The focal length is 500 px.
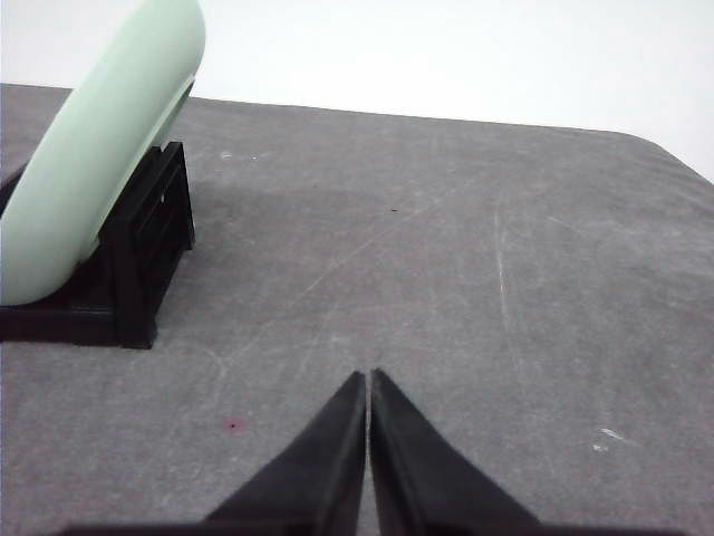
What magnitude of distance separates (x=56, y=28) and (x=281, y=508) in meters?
0.744

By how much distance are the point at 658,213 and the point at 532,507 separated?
384mm

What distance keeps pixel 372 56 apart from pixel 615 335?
18.80 inches

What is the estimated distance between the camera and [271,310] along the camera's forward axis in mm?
322

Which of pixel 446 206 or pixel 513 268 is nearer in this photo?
pixel 513 268

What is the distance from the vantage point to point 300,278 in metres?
0.354

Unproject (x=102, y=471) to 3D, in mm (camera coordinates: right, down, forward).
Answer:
(-115, 90, 221)

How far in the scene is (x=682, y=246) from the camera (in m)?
0.447

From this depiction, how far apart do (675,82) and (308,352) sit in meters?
0.653

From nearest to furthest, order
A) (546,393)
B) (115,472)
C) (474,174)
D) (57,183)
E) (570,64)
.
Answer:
(57,183)
(115,472)
(546,393)
(474,174)
(570,64)

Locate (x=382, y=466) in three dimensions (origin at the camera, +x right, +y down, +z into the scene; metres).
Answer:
(0.003, 0.039, 0.099)

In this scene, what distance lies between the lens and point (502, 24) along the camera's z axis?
2.091 ft

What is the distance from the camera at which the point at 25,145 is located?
0.498 metres

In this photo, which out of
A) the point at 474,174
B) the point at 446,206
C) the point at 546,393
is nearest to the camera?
the point at 546,393

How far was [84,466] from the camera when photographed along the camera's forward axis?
22.2 centimetres

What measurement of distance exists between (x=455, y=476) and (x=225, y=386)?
0.211 m

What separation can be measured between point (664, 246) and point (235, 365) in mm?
378

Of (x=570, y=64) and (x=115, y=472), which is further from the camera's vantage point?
(x=570, y=64)

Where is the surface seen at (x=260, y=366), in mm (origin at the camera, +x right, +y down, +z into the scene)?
(-59, 56, 282)

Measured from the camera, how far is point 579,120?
69.8 cm

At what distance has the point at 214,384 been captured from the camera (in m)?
0.268

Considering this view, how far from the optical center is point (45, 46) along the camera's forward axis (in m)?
0.636

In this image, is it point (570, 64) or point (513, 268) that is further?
point (570, 64)
